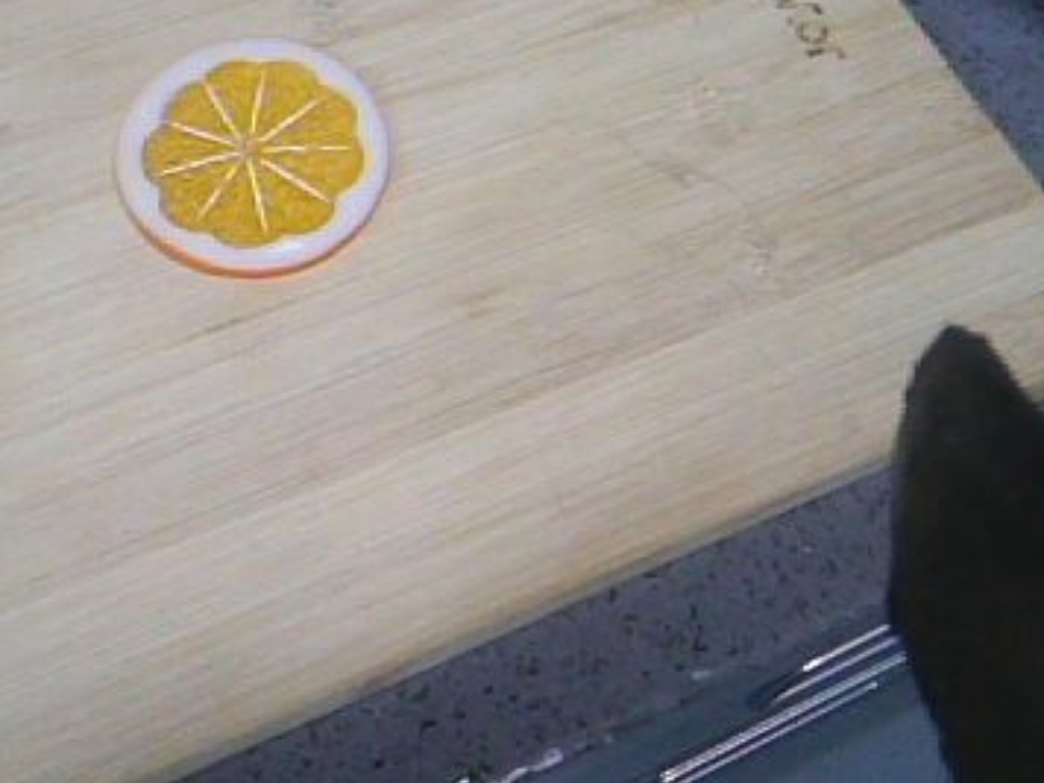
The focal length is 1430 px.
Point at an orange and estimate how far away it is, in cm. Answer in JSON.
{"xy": [256, 145], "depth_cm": 30.4}
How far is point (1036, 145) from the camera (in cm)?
33.5
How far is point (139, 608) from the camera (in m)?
0.256
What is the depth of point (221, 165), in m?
0.301
